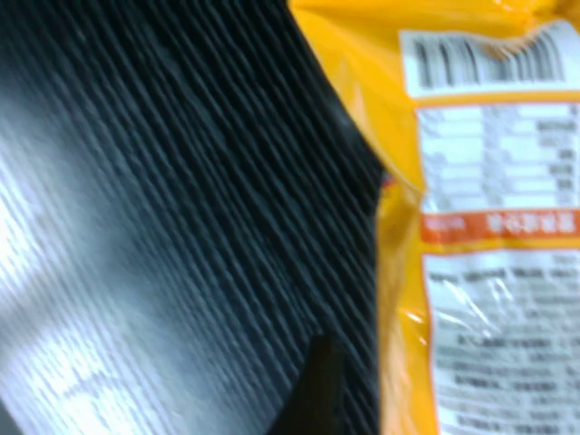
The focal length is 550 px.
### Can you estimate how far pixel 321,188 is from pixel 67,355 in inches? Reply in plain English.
From pixel 67,355 to pixel 321,188 it is 4.8 inches.

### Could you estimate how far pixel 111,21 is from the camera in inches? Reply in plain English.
Seen from the camera, pixel 111,21 lies at a depth of 8.1 inches.

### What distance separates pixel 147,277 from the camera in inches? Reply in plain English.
Along the camera's viewing axis, pixel 147,277 is 8.6 inches out.

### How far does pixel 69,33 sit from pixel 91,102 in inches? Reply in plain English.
The actual distance between pixel 91,102 and pixel 69,33 is close to 1.0 inches.

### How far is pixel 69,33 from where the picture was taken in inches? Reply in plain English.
Relative to the camera, pixel 69,33 sits at a depth of 8.2 inches.

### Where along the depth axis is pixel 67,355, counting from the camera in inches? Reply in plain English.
Pixel 67,355 lies at roughly 8.8 inches from the camera.

